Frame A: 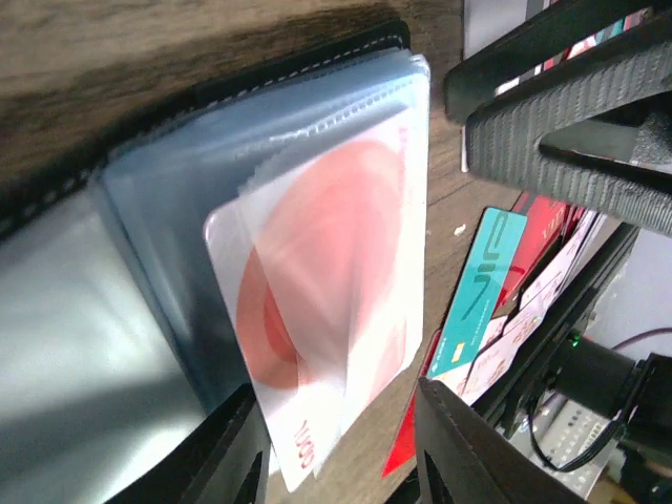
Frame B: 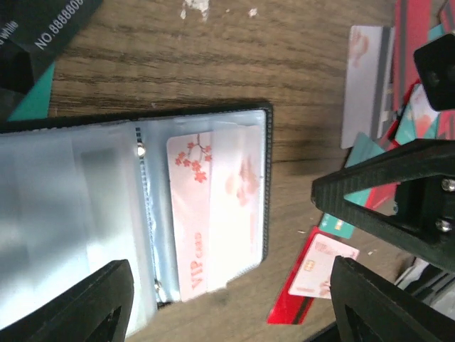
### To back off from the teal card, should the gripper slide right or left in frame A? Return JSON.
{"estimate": "left"}

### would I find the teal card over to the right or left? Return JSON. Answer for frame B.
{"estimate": "left"}

